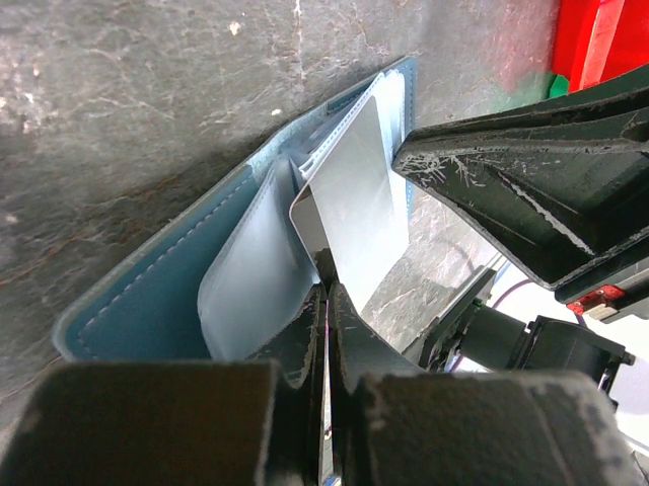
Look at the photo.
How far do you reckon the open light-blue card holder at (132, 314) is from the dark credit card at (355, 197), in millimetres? 84
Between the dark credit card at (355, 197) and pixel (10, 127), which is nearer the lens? pixel (10, 127)
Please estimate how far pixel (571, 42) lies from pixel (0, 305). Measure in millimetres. 416
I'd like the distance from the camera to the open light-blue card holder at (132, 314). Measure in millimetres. 95
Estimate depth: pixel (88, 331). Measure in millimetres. 88
